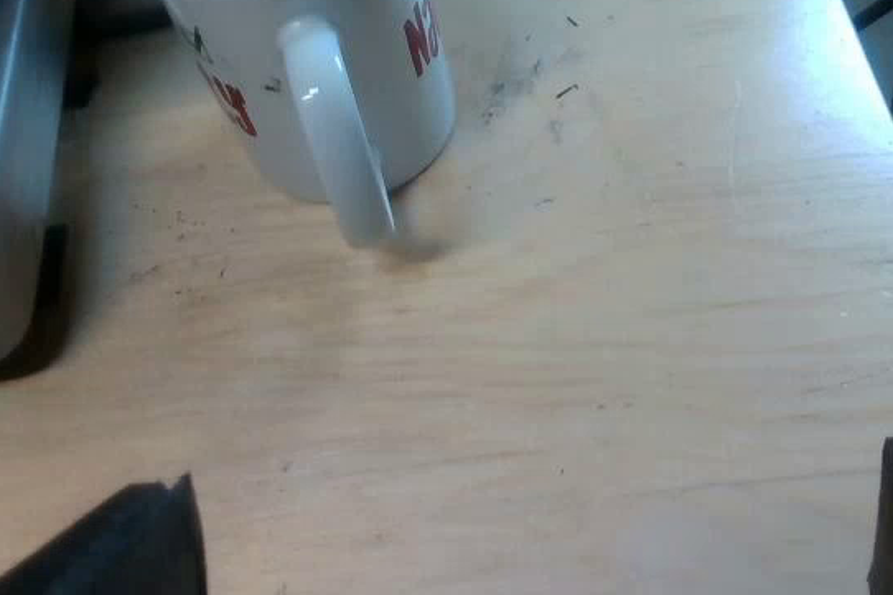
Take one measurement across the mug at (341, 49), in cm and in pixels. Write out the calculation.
Real span ≈ 7.7 cm
Opposite edges: (208, 83), (438, 26)
Span in the image = √((438 - 208)² + (83 - 26)²) = 237 px
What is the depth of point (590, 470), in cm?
29.4
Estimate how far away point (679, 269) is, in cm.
32.8
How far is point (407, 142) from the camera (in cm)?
34.9
